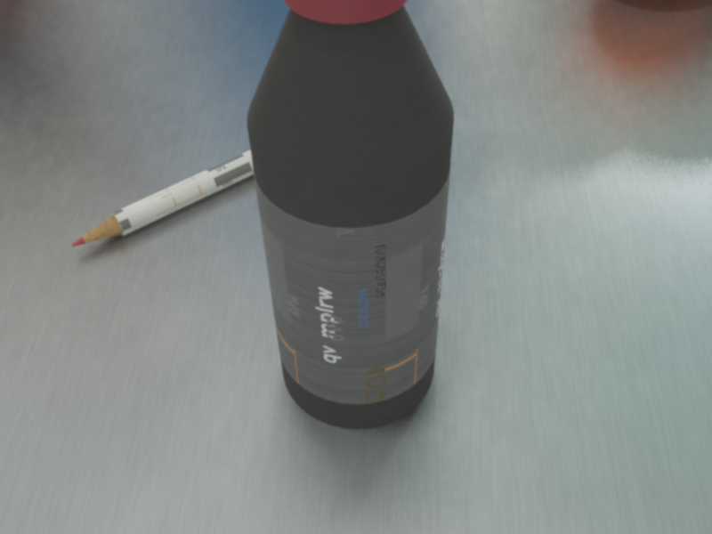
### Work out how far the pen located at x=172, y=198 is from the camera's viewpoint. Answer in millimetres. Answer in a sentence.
The pen located at x=172, y=198 has a depth from the camera of 351 millimeters.

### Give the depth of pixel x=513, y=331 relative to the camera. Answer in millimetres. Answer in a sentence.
The distance from the camera to pixel x=513, y=331 is 310 millimeters.

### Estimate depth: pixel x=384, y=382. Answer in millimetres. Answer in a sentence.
The distance between the camera and pixel x=384, y=382 comes out to 265 millimeters.

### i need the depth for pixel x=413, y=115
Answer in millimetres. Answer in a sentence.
The z-distance from the camera to pixel x=413, y=115 is 202 millimeters.

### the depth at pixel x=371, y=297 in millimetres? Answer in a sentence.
The distance between the lens and pixel x=371, y=297 is 234 millimeters.

